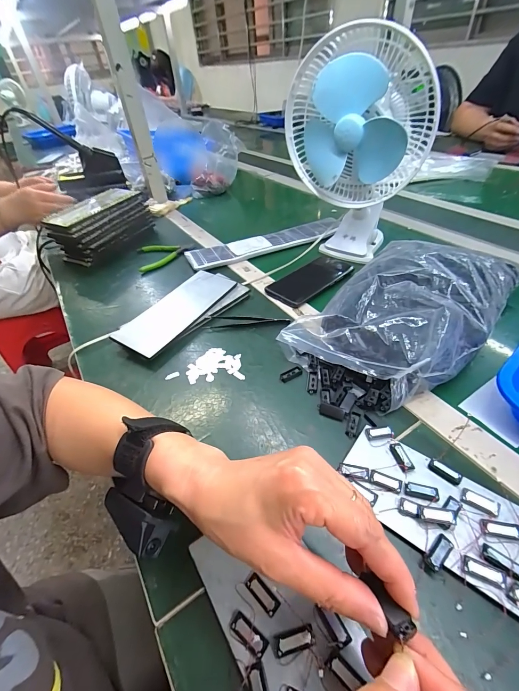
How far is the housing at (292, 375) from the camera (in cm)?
38.9
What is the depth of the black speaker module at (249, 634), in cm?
21.4
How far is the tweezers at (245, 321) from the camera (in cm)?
47.1
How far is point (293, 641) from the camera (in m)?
0.205
